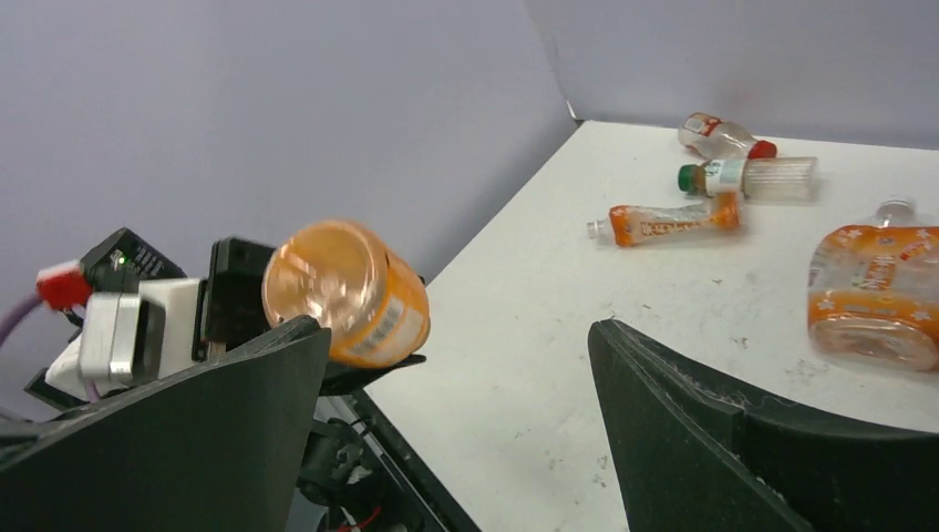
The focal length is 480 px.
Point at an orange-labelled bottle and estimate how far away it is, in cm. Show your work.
Position in the image: (337, 277)
Endpoints: (275, 251), (426, 338)
Size in the image = √((426 - 275)² + (338 - 251)²) = 174 px
True size ≈ 8.0 cm
Distance from the camera = focal length × true size / size in the image = 480 × 8.0 / 174 = 22.1 cm
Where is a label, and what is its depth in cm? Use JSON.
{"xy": [725, 169], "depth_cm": 66.0}
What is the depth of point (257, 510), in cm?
10.0
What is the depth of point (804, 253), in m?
0.58
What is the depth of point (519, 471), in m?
0.57
